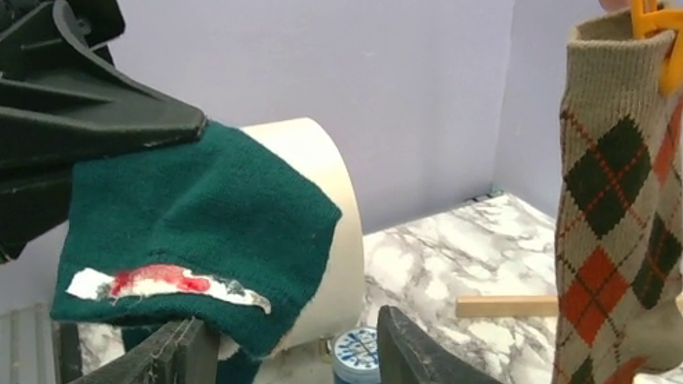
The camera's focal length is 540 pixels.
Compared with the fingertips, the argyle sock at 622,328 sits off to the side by 154 mm to the right.
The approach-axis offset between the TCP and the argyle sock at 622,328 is 56 mm.
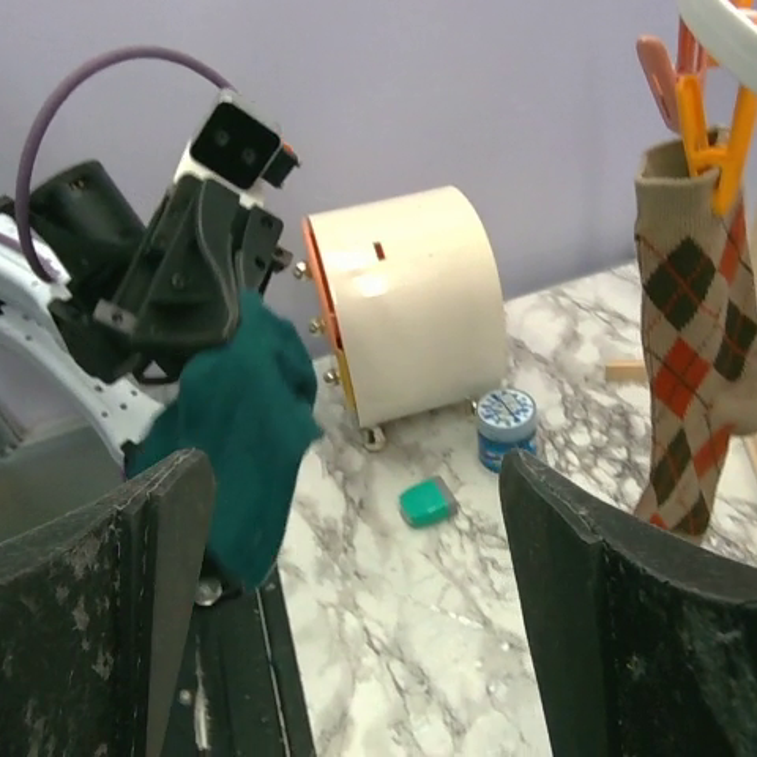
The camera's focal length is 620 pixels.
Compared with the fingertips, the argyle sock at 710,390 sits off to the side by 152 mm to the right.
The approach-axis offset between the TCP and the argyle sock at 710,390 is 89 mm.
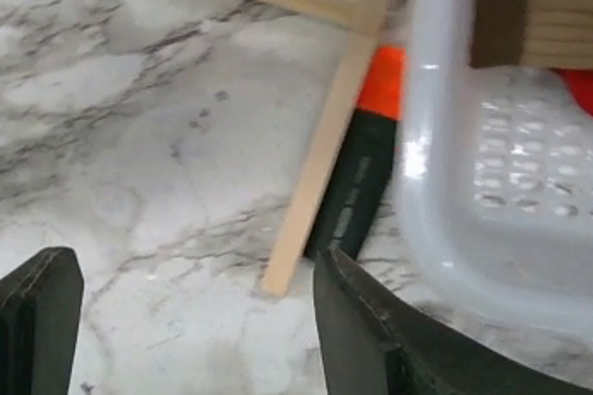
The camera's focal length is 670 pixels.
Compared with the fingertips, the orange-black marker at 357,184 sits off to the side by 69 mm to the right.
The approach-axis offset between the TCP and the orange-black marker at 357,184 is 113 mm.
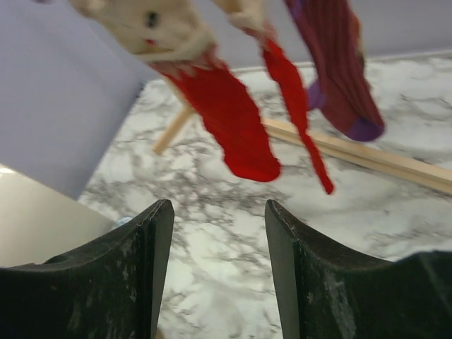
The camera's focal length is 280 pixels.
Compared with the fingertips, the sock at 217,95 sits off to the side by 3 mm to the left.
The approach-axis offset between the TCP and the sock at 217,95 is 117 mm.
